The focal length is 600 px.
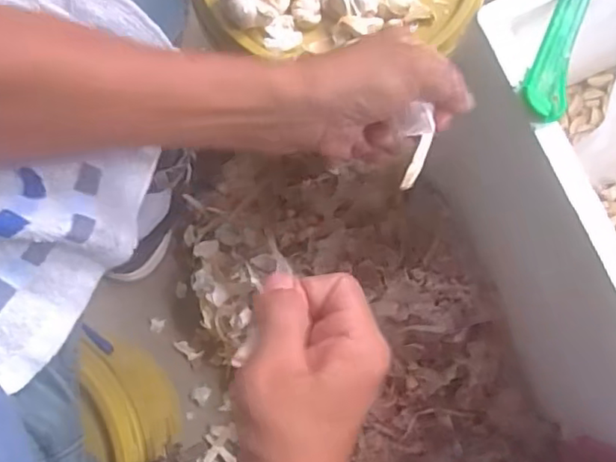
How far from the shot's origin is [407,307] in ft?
2.114

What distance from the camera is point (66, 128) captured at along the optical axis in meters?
0.332

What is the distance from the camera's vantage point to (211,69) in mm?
342

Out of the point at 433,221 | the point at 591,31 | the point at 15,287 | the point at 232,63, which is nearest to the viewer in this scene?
the point at 232,63

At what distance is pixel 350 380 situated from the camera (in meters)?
0.287

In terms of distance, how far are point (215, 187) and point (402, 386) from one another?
36.1 cm

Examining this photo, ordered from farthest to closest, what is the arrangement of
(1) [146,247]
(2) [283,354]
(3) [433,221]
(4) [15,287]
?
(1) [146,247] > (3) [433,221] > (4) [15,287] > (2) [283,354]

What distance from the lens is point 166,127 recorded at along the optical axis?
0.348m

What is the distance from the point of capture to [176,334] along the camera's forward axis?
79.5 cm

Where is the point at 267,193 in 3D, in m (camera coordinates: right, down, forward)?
(-0.053, -0.048, 0.773)

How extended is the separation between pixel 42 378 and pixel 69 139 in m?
0.169

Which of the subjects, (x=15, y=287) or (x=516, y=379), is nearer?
(x=15, y=287)

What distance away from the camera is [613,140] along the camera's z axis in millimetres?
655

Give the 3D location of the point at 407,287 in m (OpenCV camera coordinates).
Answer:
(0.108, 0.061, 0.646)

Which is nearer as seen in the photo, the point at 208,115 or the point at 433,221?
the point at 208,115

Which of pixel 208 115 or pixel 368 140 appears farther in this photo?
pixel 368 140

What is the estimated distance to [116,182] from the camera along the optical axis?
1.353ft

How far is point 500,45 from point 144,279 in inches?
21.93

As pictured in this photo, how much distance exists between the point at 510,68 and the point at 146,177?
287 mm

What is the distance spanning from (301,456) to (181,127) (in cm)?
19.4

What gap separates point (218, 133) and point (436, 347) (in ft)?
1.376

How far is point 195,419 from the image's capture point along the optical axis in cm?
77.8

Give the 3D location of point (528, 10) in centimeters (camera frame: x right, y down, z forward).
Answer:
(17.1, -17.1, 45.4)
